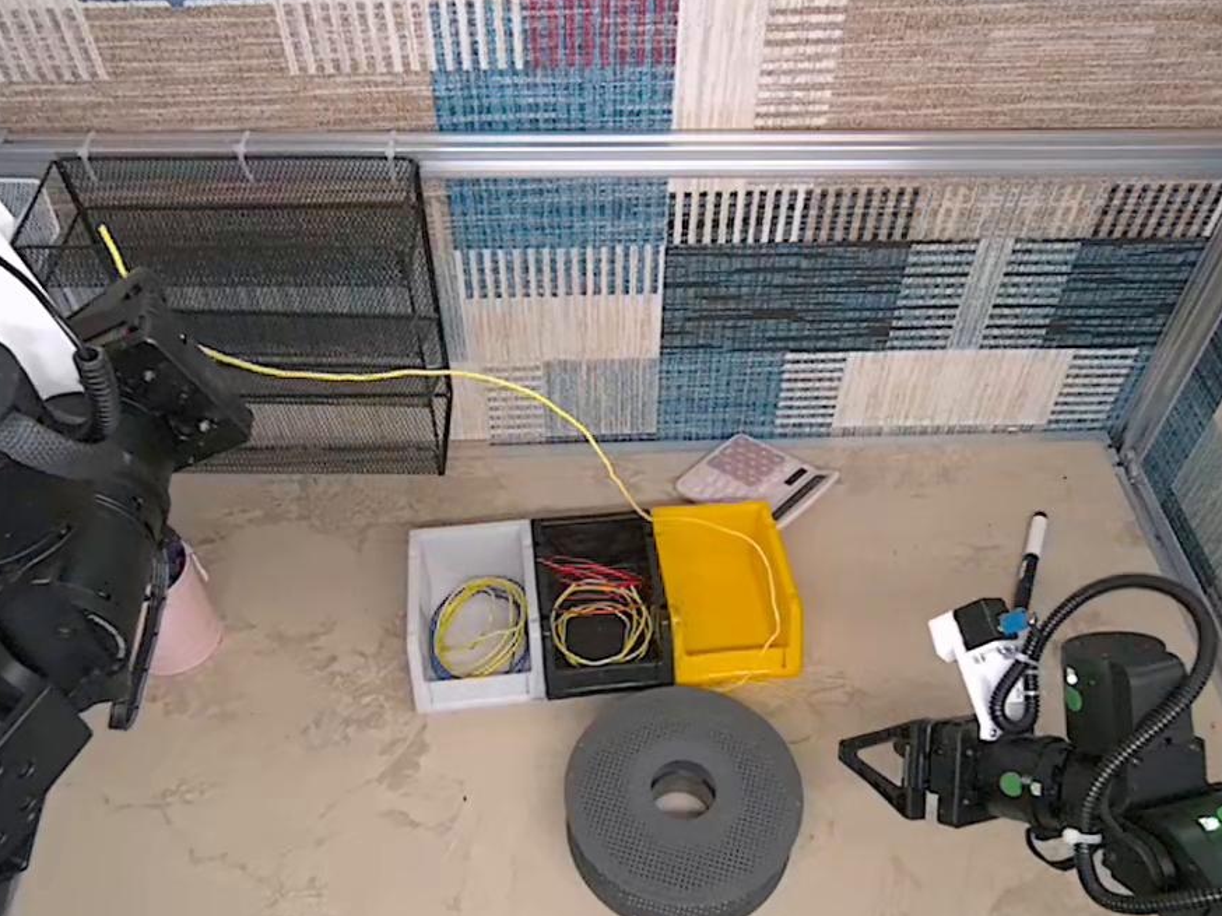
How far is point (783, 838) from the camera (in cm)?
90.6
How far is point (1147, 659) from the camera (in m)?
0.60
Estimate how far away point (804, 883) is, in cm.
90.5
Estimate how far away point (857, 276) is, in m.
1.12
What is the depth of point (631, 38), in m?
0.92
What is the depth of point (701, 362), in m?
1.21
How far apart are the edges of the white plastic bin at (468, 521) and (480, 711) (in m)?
0.20
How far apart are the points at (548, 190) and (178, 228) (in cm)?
36.8
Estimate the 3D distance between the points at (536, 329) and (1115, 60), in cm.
59.9
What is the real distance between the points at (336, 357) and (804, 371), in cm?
52.8
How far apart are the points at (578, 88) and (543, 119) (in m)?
0.04
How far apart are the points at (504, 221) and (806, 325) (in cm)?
34.9
